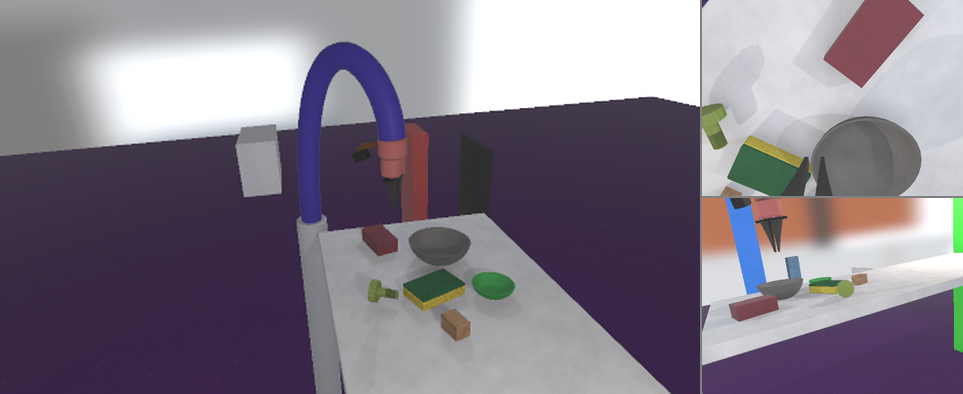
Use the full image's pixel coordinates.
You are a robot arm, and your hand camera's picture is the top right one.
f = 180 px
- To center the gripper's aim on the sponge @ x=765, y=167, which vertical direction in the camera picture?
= down
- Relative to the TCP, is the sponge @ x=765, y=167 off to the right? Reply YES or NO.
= NO
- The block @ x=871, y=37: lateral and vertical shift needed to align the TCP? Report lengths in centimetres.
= right 5.3; up 7.7
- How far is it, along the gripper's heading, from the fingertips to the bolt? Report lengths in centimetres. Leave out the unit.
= 11.6
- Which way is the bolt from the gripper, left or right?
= left
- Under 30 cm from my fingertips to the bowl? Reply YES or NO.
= YES
